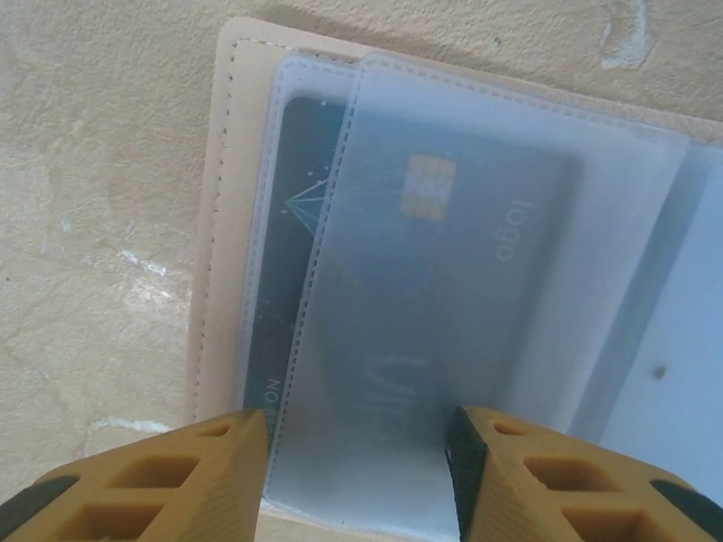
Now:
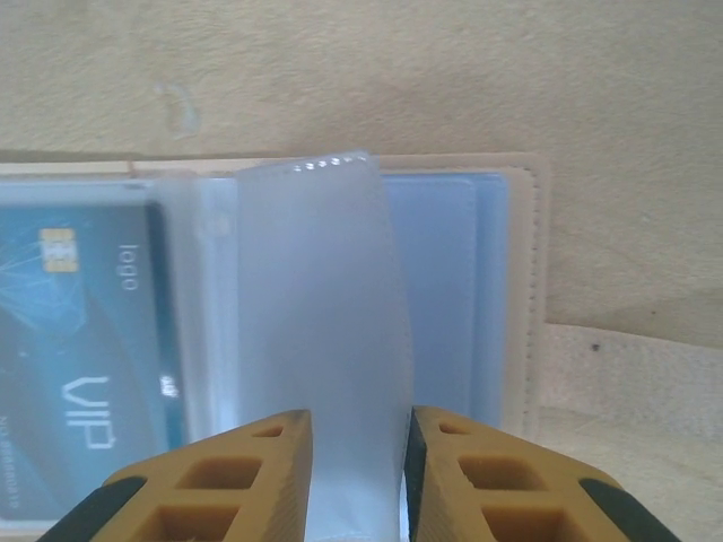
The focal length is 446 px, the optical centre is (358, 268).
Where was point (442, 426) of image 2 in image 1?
on the gripper
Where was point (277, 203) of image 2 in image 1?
out of view
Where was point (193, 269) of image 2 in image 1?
[595, 247]
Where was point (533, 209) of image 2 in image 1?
out of view
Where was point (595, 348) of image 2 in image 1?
out of view
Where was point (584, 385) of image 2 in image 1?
out of view
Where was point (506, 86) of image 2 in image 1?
out of view
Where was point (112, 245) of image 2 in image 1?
[496, 196]
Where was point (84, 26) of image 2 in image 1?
out of view
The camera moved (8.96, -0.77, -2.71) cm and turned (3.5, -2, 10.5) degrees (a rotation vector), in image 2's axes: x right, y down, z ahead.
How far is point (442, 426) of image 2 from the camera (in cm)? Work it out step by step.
Match in image 1: it moves with the camera, so can't triangulate
Depth ≈ 8.2 cm
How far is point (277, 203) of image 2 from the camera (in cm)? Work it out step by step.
Match in image 1: out of view, so can't triangulate
Depth ≈ 9.8 cm
